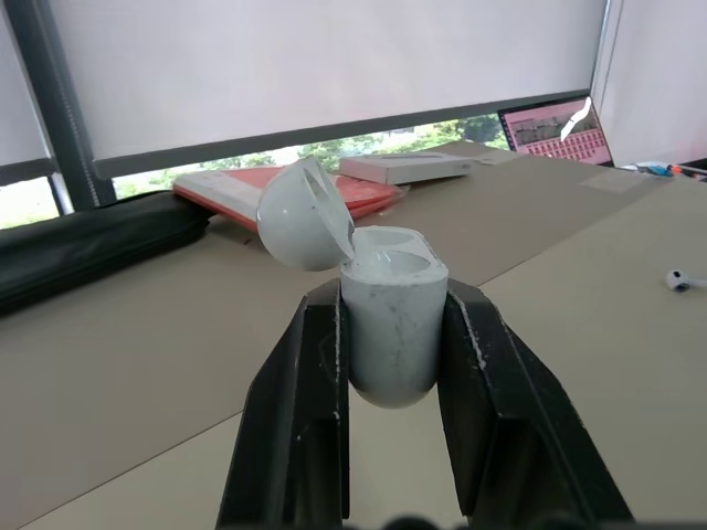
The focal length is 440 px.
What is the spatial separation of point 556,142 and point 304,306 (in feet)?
3.705

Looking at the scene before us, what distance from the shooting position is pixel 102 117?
0.614 metres

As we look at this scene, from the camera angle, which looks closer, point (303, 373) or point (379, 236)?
point (303, 373)

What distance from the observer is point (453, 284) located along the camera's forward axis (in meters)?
0.087

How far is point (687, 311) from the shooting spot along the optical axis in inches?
11.56

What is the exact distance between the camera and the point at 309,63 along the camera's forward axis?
771 mm

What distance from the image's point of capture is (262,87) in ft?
2.401

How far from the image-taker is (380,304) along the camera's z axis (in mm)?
76

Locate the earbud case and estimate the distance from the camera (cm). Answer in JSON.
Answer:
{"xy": [392, 332], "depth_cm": 7.7}

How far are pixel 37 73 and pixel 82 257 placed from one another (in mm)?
383

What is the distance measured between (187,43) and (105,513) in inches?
26.36

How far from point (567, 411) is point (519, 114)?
1.061m

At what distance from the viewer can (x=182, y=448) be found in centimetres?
20.8

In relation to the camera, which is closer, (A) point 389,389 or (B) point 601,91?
(A) point 389,389

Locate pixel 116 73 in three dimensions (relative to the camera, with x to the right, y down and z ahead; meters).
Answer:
(-0.343, -0.274, 0.615)

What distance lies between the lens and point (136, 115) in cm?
63.6

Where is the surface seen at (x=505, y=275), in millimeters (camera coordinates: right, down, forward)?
(121, 9, 350)

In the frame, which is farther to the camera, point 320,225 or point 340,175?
point 340,175
